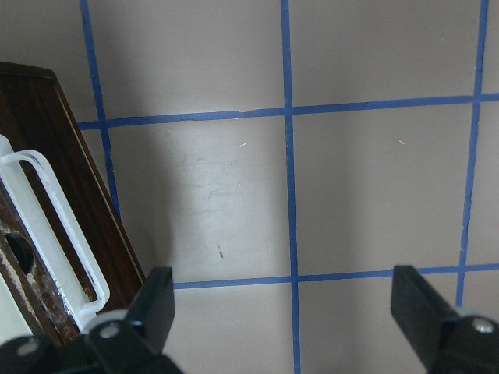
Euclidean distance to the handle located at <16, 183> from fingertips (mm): 274
